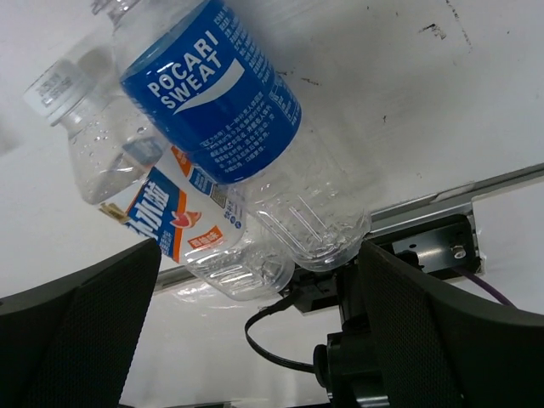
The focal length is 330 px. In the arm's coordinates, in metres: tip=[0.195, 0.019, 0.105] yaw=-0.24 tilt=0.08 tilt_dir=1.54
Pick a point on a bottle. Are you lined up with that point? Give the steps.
Bottle: pixel (193, 70)
Going straight down, the gripper lands at: (265, 124)
Error right in the image ≈ -0.026 m
Error up in the image ≈ 0.061 m
Image right, in the arm's axes = (cos(yaw), sin(yaw)) = (cos(-0.24), sin(-0.24)) = (0.971, -0.238)
Image up, in the arm's axes = (-sin(yaw), cos(yaw)) = (0.238, 0.971)
Move = error right × image right + error up × image up = -0.026 × (0.971, -0.238) + 0.061 × (0.238, 0.971) = (-0.011, 0.065) m
Goal = tip + move = (0.195, 0.019) + (-0.011, 0.065) = (0.184, 0.084) m
Distance to move = √((-0.011)² + 0.065²) = 0.066 m
Lined up (within 0.02 m)? 0.066 ≥ 0.02, so no
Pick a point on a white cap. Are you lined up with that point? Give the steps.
White cap: pixel (57, 91)
Going straight down, the gripper lands at: (265, 124)
Error right in the image ≈ -0.099 m
Error up in the image ≈ 0.043 m
Image right, in the arm's axes = (cos(yaw), sin(yaw)) = (cos(-0.24), sin(-0.24)) = (0.971, -0.238)
Image up, in the arm's axes = (-sin(yaw), cos(yaw)) = (0.238, 0.971)
Move = error right × image right + error up × image up = -0.099 × (0.971, -0.238) + 0.043 × (0.238, 0.971) = (-0.086, 0.065) m
Goal = tip + move = (0.195, 0.019) + (-0.086, 0.065) = (0.109, 0.084) m
Distance to move = √((-0.086)² + 0.065²) = 0.108 m
Lined up (within 0.02 m)? 0.108 ≥ 0.02, so no
